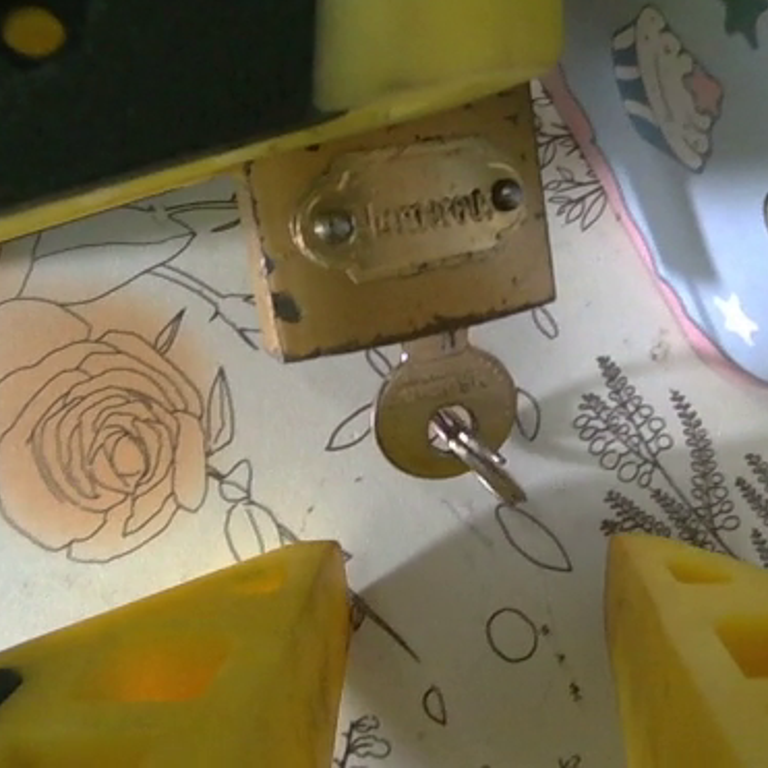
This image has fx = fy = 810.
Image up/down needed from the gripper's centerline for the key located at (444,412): up
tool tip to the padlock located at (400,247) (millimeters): 43
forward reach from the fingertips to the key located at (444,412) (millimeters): 10
